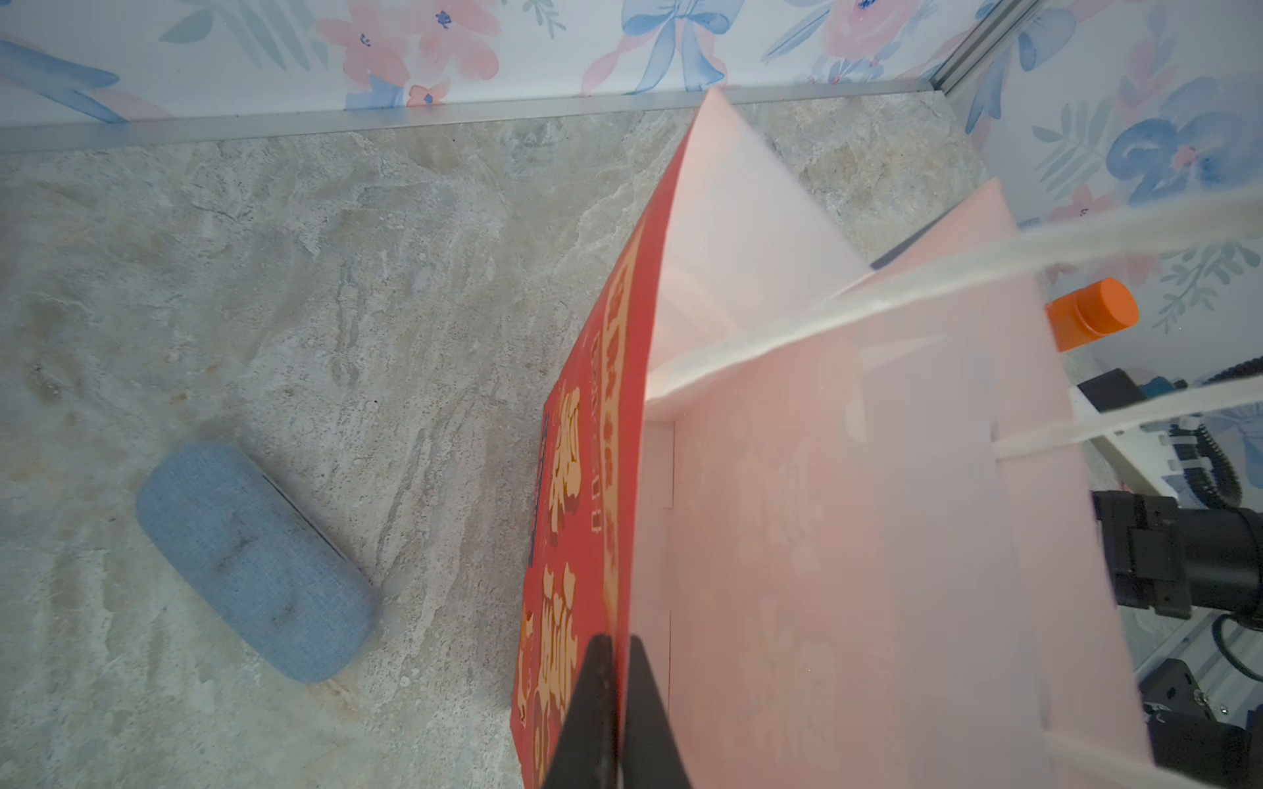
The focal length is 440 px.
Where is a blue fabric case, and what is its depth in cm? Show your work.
Pixel: (221, 521)
Edges: (162, 462), (352, 657)
Size in the image = √((352 − 162)² + (657 − 462)²) = 272 px
Real size ≈ 15.9 cm
Depth = focal length × real size ÷ size in the image = 440 × 15.9 ÷ 272 = 25.7 cm
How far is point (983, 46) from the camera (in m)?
0.641
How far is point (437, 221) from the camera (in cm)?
38.8
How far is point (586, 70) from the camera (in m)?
0.468
